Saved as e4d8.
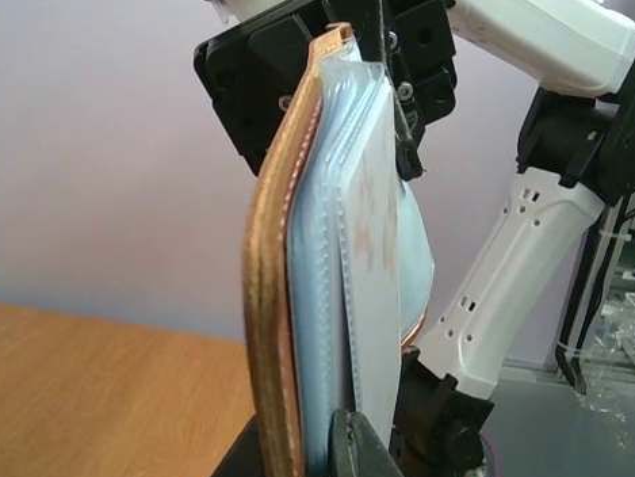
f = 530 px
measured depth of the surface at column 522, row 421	65.8 cm.
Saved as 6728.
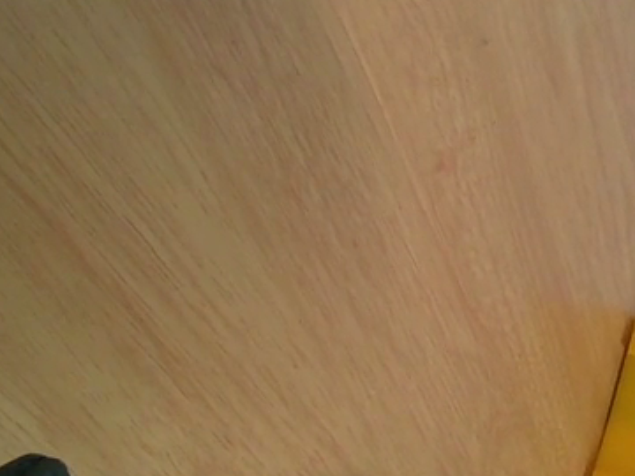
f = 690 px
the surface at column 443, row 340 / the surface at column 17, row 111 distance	17.7 cm.
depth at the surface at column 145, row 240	17.3 cm.
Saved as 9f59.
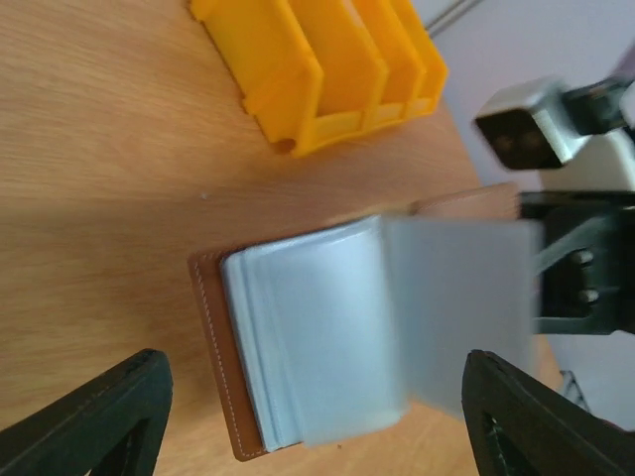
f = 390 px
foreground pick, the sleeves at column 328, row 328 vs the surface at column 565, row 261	The sleeves at column 328, row 328.
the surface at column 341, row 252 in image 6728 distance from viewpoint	22.3 cm.
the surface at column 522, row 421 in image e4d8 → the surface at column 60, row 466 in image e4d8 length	52.9 cm.
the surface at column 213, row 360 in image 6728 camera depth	19.0 cm.
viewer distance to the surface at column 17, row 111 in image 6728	15.0 cm.
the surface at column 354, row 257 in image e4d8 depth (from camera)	8.7 cm.
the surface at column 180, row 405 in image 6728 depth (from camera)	18.4 cm.
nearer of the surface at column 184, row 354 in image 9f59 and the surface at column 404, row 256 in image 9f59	The surface at column 404, row 256 in image 9f59.
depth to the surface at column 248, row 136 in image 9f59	31.3 cm.
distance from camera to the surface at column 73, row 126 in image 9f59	21.3 cm.
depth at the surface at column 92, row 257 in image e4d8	78.1 cm.
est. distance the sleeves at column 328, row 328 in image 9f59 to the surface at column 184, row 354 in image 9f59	9.4 cm.
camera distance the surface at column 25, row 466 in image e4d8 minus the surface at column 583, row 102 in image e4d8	8.0 cm.
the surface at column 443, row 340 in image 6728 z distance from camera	26.9 cm.
